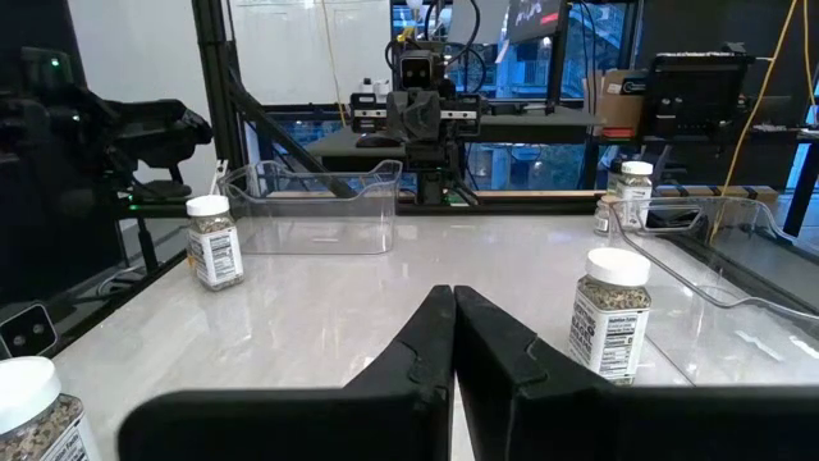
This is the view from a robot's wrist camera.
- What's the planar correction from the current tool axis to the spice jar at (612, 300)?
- The gripper should go 0.141 meters to the right and 0.106 meters down.
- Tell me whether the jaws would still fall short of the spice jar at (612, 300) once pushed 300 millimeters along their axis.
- Nope.
